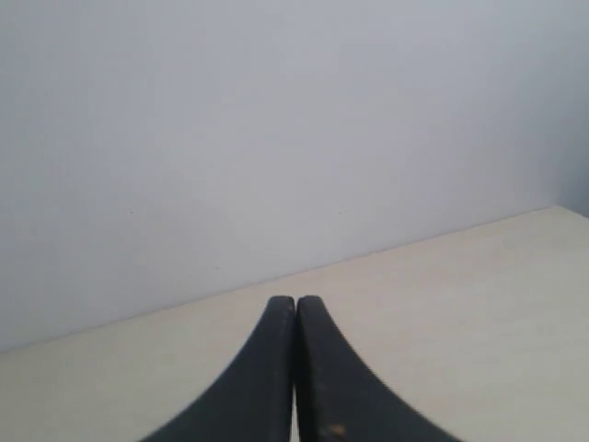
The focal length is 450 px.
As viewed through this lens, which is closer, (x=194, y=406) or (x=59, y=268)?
(x=194, y=406)

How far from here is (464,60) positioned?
2.055 ft

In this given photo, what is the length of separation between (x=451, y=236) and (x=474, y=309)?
0.206m

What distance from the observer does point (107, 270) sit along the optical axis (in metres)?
0.685

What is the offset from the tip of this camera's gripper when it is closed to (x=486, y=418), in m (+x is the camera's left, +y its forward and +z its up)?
(-0.160, 0.259, -0.146)

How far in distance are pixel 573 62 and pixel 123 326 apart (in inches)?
29.94

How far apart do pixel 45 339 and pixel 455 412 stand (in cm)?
61.6

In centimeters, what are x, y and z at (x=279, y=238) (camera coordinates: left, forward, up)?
(2.1, 69.5, -5.5)

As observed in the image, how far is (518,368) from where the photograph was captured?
421mm

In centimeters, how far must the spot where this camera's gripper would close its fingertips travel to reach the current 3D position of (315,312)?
1.7

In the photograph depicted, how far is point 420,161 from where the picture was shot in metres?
0.673

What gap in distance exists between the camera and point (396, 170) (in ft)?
2.215

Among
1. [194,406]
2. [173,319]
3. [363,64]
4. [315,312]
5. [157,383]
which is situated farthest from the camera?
[173,319]

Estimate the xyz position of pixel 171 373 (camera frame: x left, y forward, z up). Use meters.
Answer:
(0.147, 0.550, -0.205)

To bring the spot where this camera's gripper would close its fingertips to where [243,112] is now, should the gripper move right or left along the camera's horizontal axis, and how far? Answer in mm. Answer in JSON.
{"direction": "left", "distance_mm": 68}

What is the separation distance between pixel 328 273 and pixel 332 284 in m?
0.039

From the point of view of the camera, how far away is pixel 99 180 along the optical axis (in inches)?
25.16

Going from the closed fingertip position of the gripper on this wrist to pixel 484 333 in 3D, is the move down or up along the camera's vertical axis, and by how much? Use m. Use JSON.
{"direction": "down", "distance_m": 0.105}

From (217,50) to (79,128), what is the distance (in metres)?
0.214

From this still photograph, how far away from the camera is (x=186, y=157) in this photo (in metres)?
0.640

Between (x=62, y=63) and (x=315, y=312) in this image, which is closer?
(x=315, y=312)

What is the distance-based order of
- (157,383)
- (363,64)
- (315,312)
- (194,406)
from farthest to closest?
(363,64)
(157,383)
(315,312)
(194,406)

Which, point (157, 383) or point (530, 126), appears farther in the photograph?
point (530, 126)

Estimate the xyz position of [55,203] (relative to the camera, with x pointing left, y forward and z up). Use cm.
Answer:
(33.5, 64.4, 0.0)

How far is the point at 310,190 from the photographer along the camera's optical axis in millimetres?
673

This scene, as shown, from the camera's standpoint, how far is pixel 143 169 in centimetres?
64.0

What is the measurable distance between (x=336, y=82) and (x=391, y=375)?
0.378m
